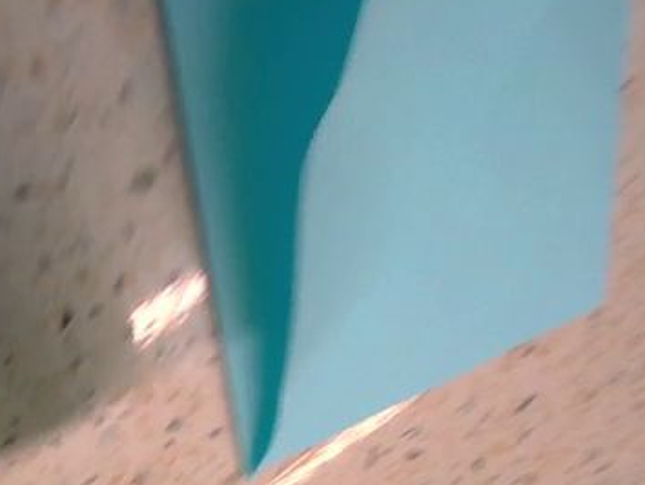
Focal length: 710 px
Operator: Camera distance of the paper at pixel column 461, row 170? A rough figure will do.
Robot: 5 in
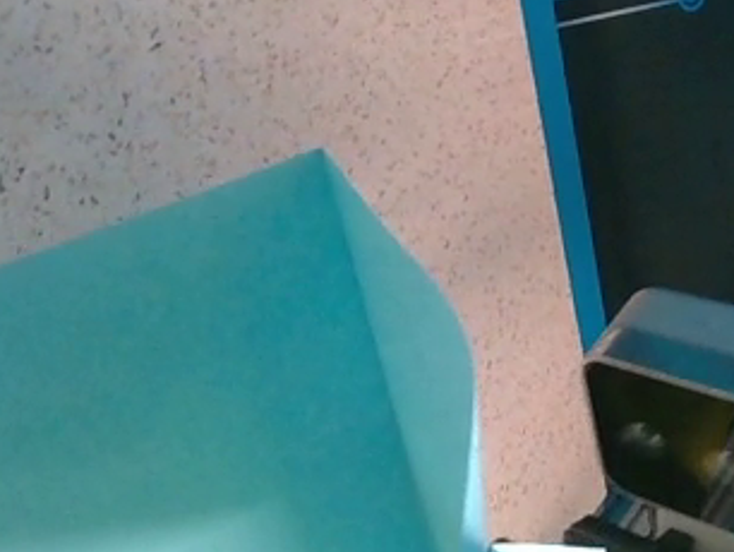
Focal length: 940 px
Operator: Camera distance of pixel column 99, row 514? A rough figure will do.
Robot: 9 in
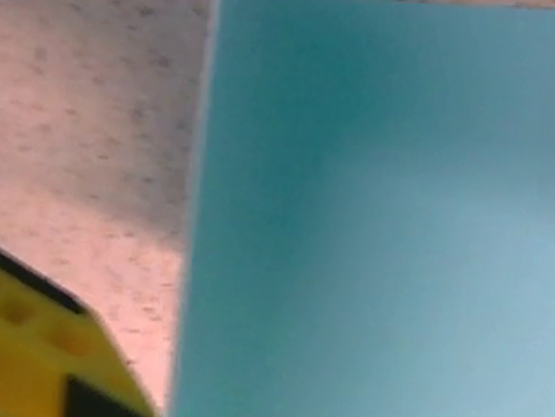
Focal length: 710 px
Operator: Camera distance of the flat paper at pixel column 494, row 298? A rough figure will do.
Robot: 6 in
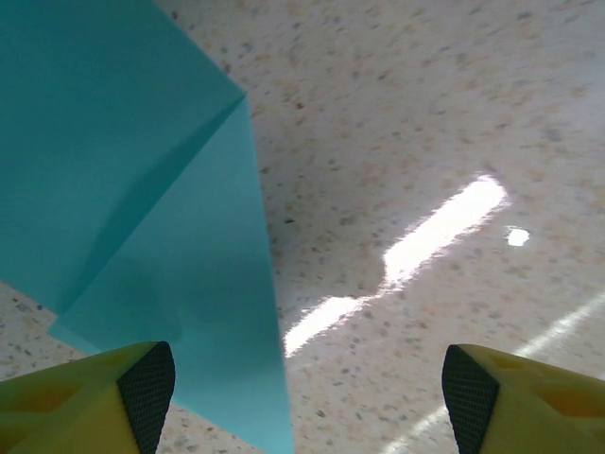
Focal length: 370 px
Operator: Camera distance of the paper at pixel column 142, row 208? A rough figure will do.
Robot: 5 in
